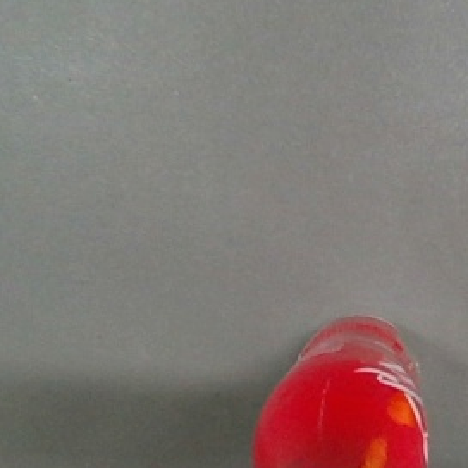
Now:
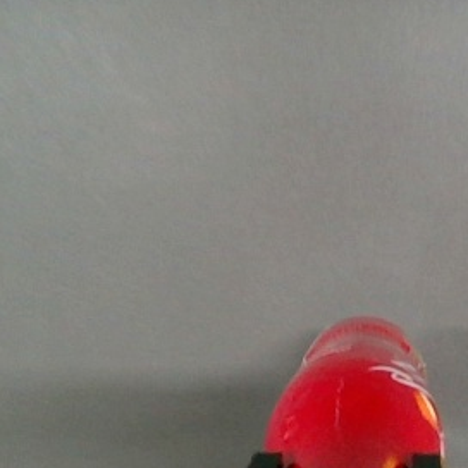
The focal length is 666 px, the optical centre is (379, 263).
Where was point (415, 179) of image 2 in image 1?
[409, 106]
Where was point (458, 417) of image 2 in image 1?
[438, 388]
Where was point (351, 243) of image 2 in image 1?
[329, 174]
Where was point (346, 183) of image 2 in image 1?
[328, 103]
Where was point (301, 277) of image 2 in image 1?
[267, 211]
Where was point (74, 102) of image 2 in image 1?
out of view
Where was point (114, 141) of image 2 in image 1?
[56, 32]
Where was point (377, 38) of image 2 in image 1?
out of view
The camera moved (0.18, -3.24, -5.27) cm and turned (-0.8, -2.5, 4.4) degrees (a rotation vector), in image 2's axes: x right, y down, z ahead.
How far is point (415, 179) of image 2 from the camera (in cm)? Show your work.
In image 1: (409, 106)
Lens distortion: small
Without the rotation = (409, 106) rotated by (0.8, 2.5, -4.4) degrees = (426, 93)
Disparity in y = 93 - 179 = -86 px
Pixels from centre = 93 - 263 = -170 px
Depth = (focal length × move down - pixels from centre × move ahead) / disparity = (666 × (-3.24) - (-170) × (-5.27)) / (-86) = (-2157.84 - 895.9) / (-86) = -3053.74 / (-86) = 35.5 cm
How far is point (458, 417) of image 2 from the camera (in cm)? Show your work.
In image 1: (438, 388)
Lens distortion: small
Without the rotation = (438, 388) rotated by (0.8, 2.5, -4.4) degrees = (476, 373)
Disparity in y = 373 - 417 = -44 px
Pixels from centre = 373 - 263 = 110 px
Depth = (focal length × move down - pixels from centre × move ahead) / disparity = (666 × (-3.24) - 110 × (-5.27)) / (-44) = (-2157.84 - (-579.7)) / (-44) = -1578.14 / (-44) = 35.9 cm
